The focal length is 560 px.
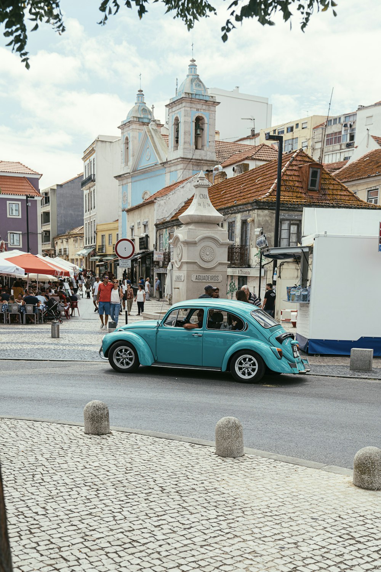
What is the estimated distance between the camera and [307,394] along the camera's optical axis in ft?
33.3

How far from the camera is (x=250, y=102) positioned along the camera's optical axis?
6938 cm

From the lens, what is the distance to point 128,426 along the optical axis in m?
7.58

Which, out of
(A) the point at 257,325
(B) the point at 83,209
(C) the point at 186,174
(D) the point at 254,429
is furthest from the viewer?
(B) the point at 83,209

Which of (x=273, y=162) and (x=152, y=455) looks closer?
(x=152, y=455)

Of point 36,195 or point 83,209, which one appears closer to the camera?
point 36,195

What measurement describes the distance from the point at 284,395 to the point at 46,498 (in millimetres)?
5912

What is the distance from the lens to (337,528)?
4465 millimetres

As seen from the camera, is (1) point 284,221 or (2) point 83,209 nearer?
(1) point 284,221

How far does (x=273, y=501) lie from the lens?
4.98 metres

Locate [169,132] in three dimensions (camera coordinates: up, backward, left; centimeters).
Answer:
(1309, -4797, 181)

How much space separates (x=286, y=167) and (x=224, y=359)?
67.7 feet

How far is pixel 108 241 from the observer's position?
6347cm

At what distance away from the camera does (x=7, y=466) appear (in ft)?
18.5

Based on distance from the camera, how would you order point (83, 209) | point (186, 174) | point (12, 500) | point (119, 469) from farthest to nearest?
point (83, 209) → point (186, 174) → point (119, 469) → point (12, 500)

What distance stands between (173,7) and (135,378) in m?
7.50

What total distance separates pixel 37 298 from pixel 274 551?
69.1 ft

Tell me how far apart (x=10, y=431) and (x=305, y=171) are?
24934 millimetres

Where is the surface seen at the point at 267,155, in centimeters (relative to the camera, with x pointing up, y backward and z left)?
(962, -4134, -565)

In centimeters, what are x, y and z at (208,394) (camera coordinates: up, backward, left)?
(-190, -980, -32)

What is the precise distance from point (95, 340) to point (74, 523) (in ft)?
44.0

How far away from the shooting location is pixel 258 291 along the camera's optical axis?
25984 millimetres

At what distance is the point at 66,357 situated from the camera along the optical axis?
13914mm
